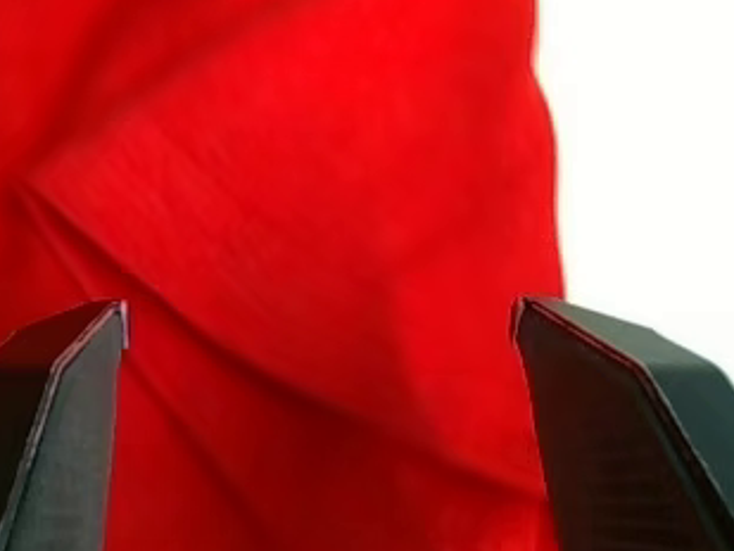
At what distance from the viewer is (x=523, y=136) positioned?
0.133 m

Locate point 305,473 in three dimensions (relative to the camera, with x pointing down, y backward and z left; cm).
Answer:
(2.3, -11.0, 0.7)

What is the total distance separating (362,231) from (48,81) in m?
0.045

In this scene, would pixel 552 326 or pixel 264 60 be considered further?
pixel 264 60

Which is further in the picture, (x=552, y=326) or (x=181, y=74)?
(x=181, y=74)

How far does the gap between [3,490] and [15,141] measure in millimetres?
62

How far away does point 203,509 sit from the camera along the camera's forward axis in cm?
10.6

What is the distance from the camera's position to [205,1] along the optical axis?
126 mm

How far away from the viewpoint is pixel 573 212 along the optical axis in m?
0.132

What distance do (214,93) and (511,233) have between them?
0.044 metres

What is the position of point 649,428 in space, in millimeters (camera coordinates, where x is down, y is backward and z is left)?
(11, -72, -21)

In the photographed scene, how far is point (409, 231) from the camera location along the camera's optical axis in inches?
4.81

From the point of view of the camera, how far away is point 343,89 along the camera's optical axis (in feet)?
0.411

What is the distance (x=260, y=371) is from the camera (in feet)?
0.366

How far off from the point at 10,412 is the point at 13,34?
6.7cm

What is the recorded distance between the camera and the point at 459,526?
110 millimetres

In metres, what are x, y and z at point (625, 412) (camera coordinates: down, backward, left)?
(0.011, -0.076, -0.020)

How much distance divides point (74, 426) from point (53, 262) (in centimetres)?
4.0

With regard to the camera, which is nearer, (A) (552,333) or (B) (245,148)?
(A) (552,333)

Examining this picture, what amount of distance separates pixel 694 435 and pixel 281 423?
2.13 inches

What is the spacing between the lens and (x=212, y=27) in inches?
4.88
